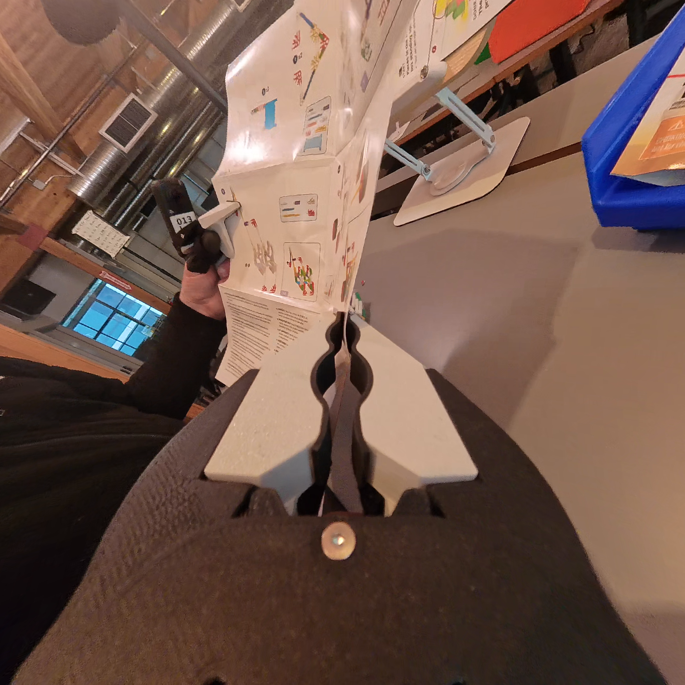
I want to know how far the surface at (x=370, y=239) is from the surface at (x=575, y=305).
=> 46.5cm
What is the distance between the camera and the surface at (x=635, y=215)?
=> 22.0cm
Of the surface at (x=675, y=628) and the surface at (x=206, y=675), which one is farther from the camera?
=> the surface at (x=675, y=628)
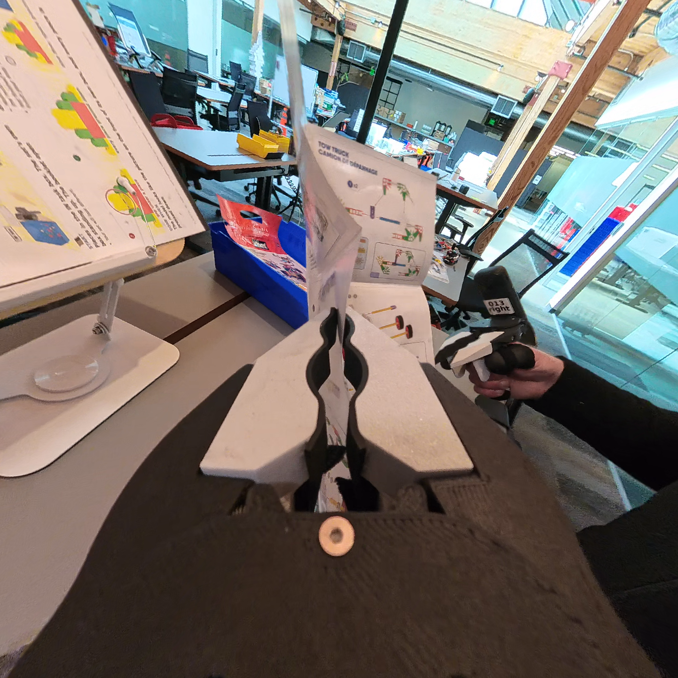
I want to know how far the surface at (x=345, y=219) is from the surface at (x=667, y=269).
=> 374.0cm
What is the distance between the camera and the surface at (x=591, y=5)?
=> 398.4cm
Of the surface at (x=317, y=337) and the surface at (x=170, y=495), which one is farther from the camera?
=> the surface at (x=317, y=337)
